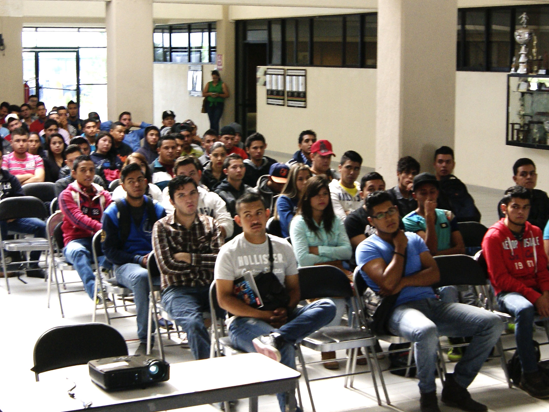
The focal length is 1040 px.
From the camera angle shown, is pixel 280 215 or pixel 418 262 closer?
pixel 418 262

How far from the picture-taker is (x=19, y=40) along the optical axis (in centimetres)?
2170

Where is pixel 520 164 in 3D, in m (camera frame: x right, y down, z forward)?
(1.81, -0.30, 7.71)

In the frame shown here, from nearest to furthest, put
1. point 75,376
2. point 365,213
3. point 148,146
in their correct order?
point 75,376 → point 365,213 → point 148,146

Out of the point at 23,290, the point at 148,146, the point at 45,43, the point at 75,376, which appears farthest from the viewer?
the point at 45,43

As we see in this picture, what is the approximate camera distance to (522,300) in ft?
21.4

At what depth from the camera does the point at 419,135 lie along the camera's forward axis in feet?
31.1

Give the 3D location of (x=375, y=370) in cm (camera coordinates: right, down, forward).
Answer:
(61, 100, 631)

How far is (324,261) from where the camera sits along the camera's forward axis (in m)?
6.86

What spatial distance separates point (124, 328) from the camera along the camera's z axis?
26.4 feet

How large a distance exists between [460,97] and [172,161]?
6958 mm

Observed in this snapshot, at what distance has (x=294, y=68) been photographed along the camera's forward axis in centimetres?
2111

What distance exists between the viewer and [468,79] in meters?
16.0

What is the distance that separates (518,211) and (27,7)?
55.2 feet

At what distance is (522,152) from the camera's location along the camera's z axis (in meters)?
15.2

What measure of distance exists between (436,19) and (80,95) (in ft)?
71.8

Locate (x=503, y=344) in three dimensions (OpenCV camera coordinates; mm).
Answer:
(1519, 918, 6950)

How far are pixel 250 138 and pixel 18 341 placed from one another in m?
4.40

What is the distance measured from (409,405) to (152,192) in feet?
10.9

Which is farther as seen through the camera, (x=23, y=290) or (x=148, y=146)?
(x=148, y=146)

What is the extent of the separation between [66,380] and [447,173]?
17.8 ft

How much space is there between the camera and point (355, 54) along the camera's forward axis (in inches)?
765

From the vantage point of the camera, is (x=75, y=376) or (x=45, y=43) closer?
(x=75, y=376)
